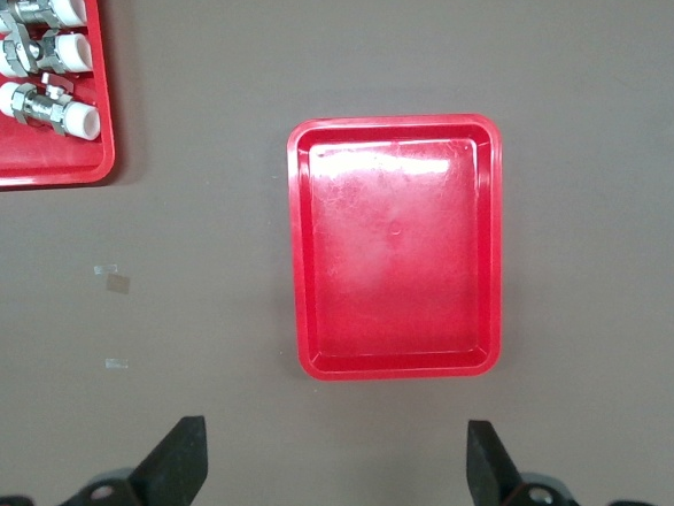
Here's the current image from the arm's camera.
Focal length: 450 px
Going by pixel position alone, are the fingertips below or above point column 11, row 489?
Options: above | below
above
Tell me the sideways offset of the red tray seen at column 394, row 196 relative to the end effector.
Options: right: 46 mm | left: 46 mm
right: 46 mm
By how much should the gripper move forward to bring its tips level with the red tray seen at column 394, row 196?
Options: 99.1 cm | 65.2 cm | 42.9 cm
42.9 cm
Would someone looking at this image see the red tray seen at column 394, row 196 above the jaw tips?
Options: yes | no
yes
